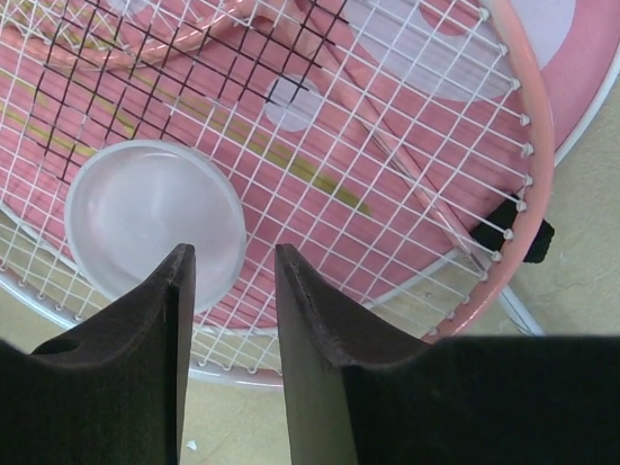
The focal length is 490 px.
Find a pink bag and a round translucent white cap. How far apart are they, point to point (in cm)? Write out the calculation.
Pink bag: pixel (586, 37), depth ≈ 15.1 cm
Round translucent white cap: pixel (153, 212), depth ≈ 17.7 cm
Difference across the image ≈ 15.0 cm
Depth difference = 17.7 − 15.1 = 2.6 cm
Distance = √(difference across the image² + depth difference²) = √(15.0² + 2.6²) = 15.2 cm
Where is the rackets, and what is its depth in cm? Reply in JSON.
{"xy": [530, 126], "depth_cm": 15.3}
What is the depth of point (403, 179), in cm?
17.4
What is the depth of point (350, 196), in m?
0.18
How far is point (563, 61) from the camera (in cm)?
15.4
